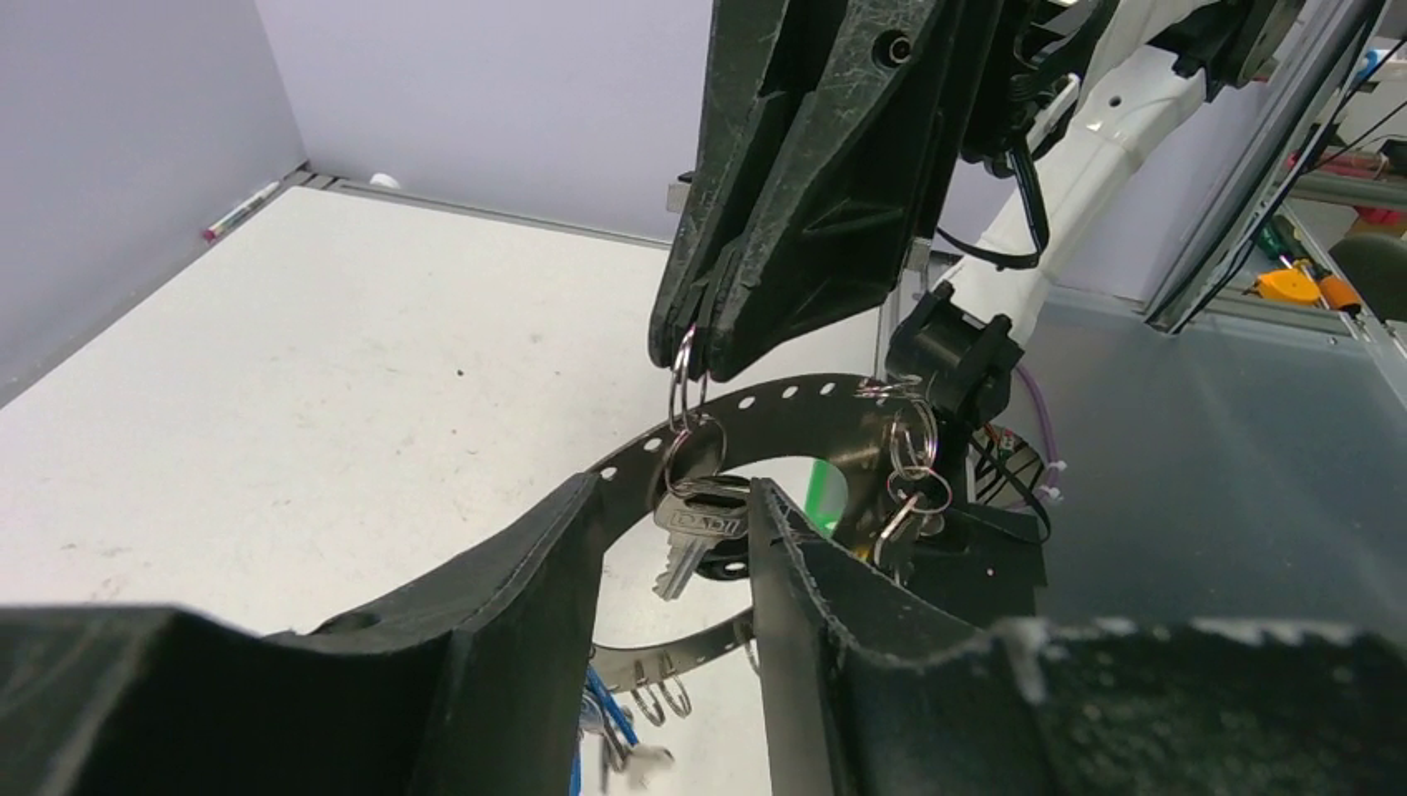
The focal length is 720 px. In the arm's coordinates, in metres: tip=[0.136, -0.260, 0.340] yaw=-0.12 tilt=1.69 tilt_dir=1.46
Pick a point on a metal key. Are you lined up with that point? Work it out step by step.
Metal key: at (701, 514)
Going straight down, the gripper lands at: (674, 497)
Offset right in the image ≈ 0.006 m
Offset up in the image ≈ 0.002 m
Image right, in the arm's axes = (cos(yaw), sin(yaw)) = (cos(-0.12), sin(-0.12)) = (0.993, -0.120)
Image up, in the arm's axes = (-sin(yaw), cos(yaw)) = (0.120, 0.993)
Move = offset right * image right + offset up * image up = 0.006 * (0.993, -0.120) + 0.002 * (0.120, 0.993) = (0.006, 0.001) m
Goal = tip + move = (0.136, -0.260) + (0.006, 0.001) = (0.142, -0.259) m
Distance to move = sqrt(0.006^2 + 0.001^2) = 0.006 m
Lined up (within 0.02 m)? 0.006 < 0.02, so yes
